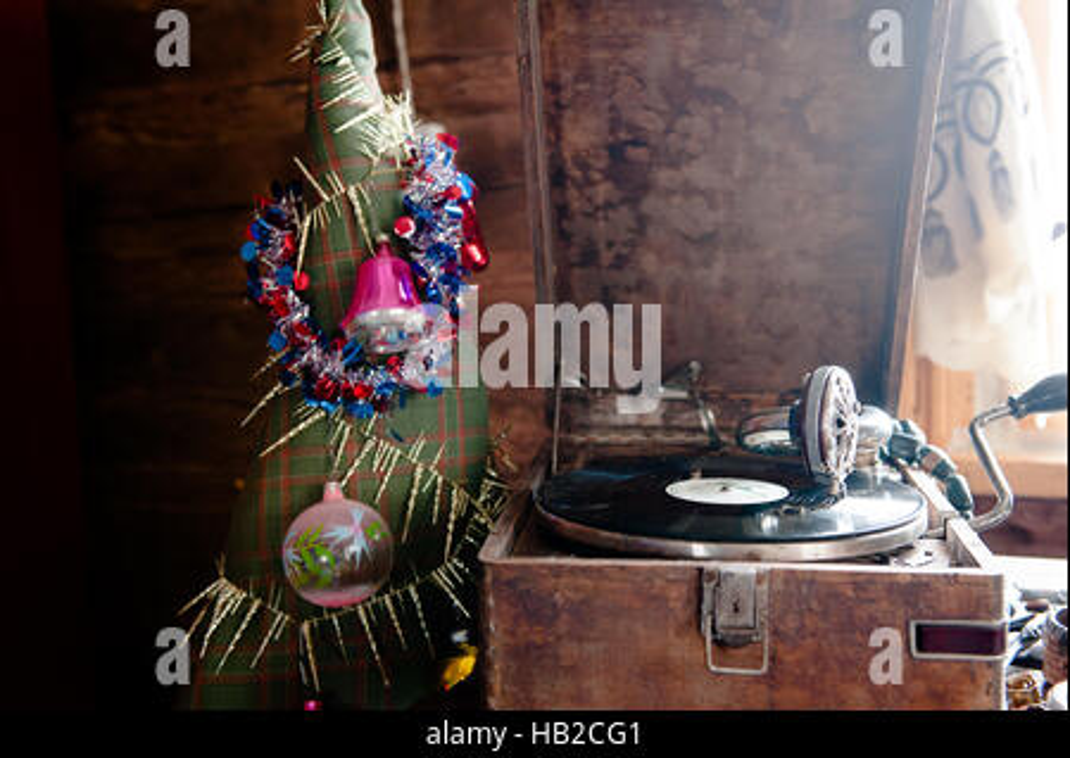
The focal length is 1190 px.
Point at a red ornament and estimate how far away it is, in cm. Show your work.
Location: (474, 241)
Endpoints: (467, 200), (476, 269)
Apparent size = √((476 - 467)² + (269 - 200)²) = 70 px
True size ≈ 4.8 cm
Distance = focal length · true size / apparent size = 1190 · 4.8 / 70 = 81.6 cm
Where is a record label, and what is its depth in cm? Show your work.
Location: (726, 493)
Endpoints: (666, 490), (790, 493)
Apparent size = √((790 - 666)² + (493 - 490)²) = 124 px
True size ≈ 8.5 cm
Distance = focal length · true size / apparent size = 1190 · 8.5 / 124 = 81.6 cm
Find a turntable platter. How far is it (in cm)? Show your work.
Location: (728, 512)
Endpoints: (538, 502), (923, 521)
Apparent size = √((923 - 538)² + (521 - 502)²) = 385 px
True size ≈ 25.1 cm
Distance = focal length · true size / apparent size = 1190 · 25.1 / 385 = 77.6 cm
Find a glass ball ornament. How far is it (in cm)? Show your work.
Location: (338, 552)
Endpoints: (322, 607), (353, 502)
Apparent size = √((353 - 322)² + (607 - 502)²) = 109 px
True size ≈ 6.9 cm
Distance = focal length · true size / apparent size = 1190 · 6.9 / 109 = 75.3 cm
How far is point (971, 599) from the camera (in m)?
0.658
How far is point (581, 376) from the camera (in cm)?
101.1
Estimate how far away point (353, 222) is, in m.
0.807
